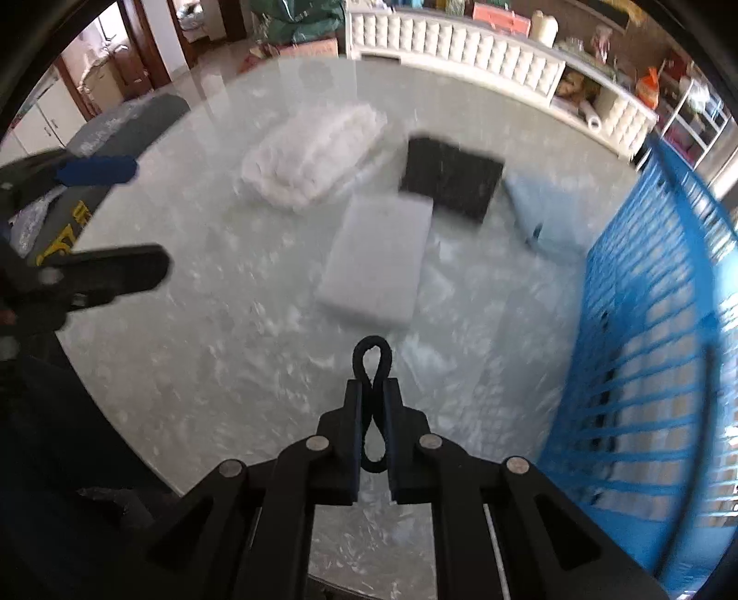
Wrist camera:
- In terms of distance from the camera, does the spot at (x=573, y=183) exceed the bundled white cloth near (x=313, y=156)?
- yes
